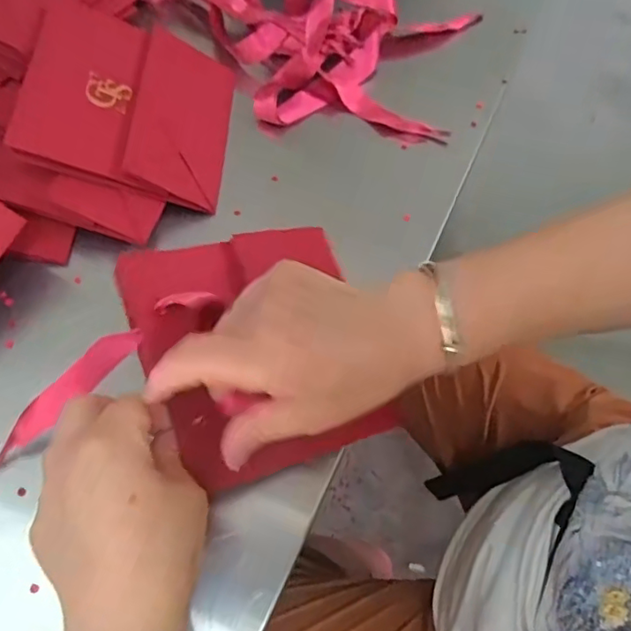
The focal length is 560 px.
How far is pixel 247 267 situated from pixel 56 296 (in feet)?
0.46

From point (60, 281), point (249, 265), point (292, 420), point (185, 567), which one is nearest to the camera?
point (185, 567)

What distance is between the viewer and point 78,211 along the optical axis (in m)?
0.37

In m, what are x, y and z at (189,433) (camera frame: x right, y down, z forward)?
(-0.069, 0.064, 0.294)

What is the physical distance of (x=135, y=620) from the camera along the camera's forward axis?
0.20m

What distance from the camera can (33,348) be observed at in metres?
0.35

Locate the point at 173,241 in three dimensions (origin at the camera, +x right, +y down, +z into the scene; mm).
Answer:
(-101, -51, 395)

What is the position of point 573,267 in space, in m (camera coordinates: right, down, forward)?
(0.131, -0.023, 0.300)

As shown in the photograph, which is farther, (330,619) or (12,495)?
(330,619)

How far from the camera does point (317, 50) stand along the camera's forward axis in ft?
1.53

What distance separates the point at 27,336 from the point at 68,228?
8.0cm

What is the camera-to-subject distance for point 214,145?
422 mm

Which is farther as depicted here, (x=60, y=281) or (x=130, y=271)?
(x=60, y=281)

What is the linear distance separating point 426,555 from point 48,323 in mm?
915

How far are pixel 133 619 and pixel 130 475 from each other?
0.06m

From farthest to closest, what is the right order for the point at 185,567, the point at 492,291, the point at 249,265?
the point at 249,265, the point at 492,291, the point at 185,567

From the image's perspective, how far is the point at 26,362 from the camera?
347 mm

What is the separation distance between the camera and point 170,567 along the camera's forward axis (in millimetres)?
213

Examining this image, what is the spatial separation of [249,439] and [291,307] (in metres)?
0.07

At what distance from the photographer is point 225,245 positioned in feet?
1.11

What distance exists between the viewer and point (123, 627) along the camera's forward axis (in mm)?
194

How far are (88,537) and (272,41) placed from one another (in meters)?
0.40

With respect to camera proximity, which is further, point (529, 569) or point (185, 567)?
point (529, 569)
